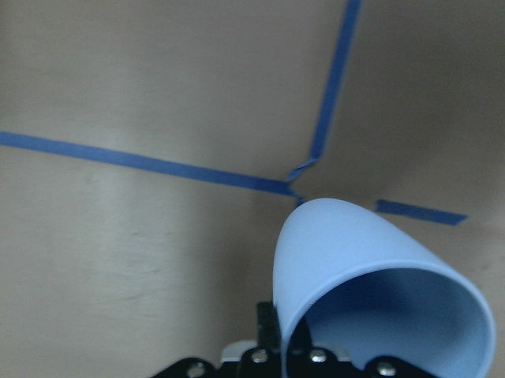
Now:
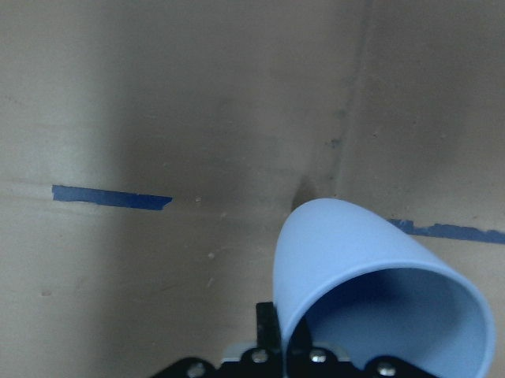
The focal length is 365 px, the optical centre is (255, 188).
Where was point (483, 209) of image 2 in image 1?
out of view
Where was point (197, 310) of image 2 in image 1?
hidden
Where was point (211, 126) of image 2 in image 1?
out of view
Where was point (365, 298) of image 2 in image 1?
moved
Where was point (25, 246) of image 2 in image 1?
hidden
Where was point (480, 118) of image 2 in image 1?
out of view
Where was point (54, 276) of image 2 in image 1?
hidden
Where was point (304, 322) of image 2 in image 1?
on the gripper
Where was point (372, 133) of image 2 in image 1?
out of view
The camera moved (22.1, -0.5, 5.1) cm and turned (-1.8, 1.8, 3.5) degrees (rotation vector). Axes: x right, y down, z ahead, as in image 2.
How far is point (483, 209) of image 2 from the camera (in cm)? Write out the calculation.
Match in image 1: out of view, so can't triangulate
Depth: about 25.7 cm
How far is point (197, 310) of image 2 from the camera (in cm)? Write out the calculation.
Match in image 1: hidden, so can't triangulate
Depth: about 26.1 cm
